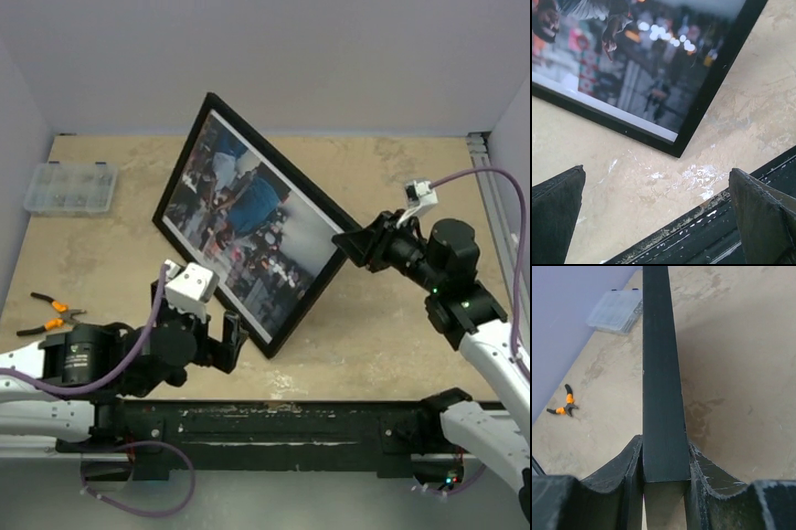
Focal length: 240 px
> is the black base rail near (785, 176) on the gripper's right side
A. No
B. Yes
B. Yes
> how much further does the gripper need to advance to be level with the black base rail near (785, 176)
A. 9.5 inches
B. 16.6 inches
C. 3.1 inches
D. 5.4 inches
D. 5.4 inches
